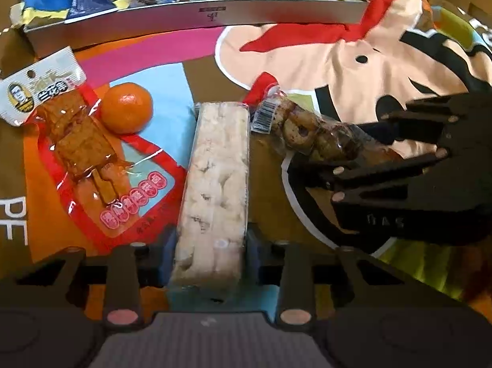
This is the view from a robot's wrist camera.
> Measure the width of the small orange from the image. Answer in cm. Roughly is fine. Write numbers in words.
four centimetres
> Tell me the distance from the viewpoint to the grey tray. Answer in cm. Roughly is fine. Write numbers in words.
twenty-four centimetres
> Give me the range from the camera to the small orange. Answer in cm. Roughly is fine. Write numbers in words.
nineteen centimetres
